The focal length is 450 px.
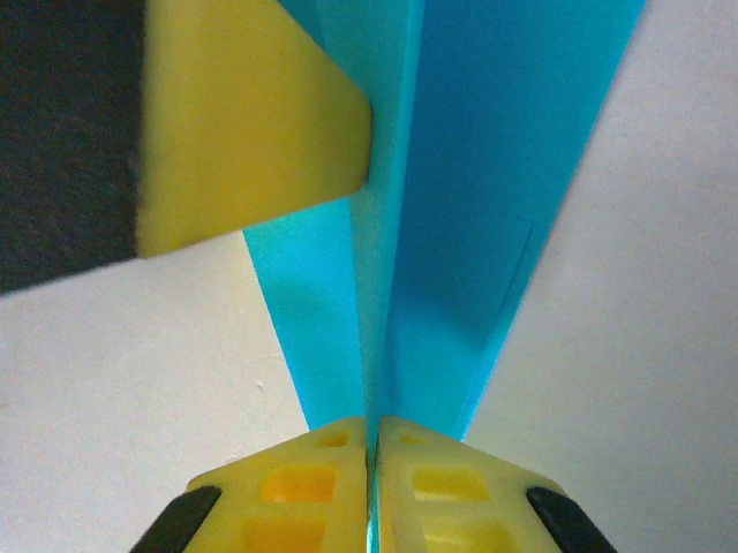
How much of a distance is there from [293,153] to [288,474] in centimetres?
4.9

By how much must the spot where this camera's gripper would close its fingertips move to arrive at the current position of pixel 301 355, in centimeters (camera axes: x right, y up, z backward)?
(-1.8, 1.4, -2.2)

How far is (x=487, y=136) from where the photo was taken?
8.3 centimetres

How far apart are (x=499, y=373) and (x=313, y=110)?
2.39 inches

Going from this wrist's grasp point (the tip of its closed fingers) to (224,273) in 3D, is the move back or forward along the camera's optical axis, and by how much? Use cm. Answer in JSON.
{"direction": "forward", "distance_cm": 3.2}

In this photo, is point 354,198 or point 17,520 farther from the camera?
point 17,520

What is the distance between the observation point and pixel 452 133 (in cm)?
8.6

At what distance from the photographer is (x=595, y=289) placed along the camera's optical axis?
0.080 meters

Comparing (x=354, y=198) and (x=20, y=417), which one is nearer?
(x=354, y=198)

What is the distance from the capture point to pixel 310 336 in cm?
11.3

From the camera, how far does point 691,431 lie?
75 millimetres

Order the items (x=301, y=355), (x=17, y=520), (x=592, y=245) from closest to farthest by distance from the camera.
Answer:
(x=592, y=245), (x=301, y=355), (x=17, y=520)

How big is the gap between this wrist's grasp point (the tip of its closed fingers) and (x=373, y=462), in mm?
12

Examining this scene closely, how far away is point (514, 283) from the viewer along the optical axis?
0.282 feet

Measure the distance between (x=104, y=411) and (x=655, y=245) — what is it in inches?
7.14

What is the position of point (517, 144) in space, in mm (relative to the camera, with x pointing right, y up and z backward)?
(27, 24, -81)

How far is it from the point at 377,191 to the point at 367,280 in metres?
0.019

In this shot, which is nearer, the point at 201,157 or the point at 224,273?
the point at 201,157

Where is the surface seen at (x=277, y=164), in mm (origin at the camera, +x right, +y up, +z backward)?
(-12, 15, -60)

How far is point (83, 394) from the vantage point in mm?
173

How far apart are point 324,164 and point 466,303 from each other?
0.133 feet

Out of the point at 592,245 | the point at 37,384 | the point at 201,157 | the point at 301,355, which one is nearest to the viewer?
the point at 201,157

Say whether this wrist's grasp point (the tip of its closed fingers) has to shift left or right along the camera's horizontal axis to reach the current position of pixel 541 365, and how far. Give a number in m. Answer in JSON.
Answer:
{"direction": "right", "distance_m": 0.032}

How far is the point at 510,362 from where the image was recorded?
0.291ft

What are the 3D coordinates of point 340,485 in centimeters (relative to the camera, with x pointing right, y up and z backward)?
(-0.4, -3.0, -6.5)

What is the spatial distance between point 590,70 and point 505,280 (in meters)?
0.039

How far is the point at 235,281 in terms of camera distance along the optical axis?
4.90 inches
